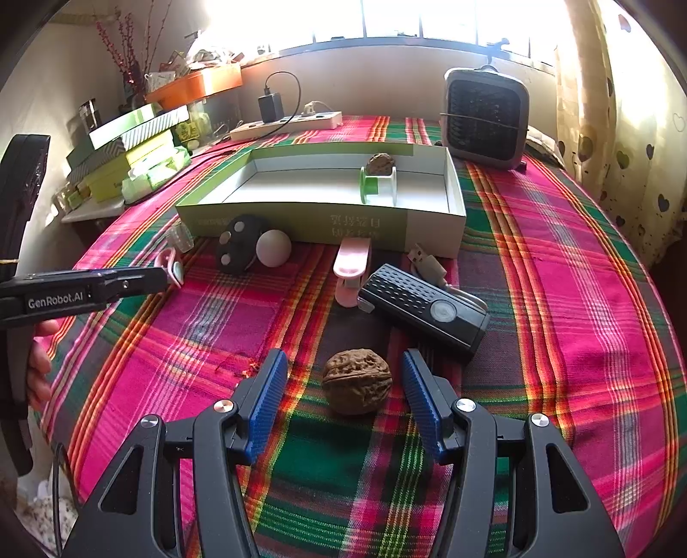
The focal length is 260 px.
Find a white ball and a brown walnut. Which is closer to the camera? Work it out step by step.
White ball: at (273, 249), depth ≈ 16.9 cm
Brown walnut: at (356, 378), depth ≈ 9.7 cm
Compare the depths: 9.7 < 16.9
Closer: brown walnut
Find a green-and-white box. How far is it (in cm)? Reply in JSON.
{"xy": [306, 186], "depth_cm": 25.9}
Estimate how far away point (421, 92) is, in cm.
48.7
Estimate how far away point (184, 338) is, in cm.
14.5
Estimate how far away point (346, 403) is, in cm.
9.9
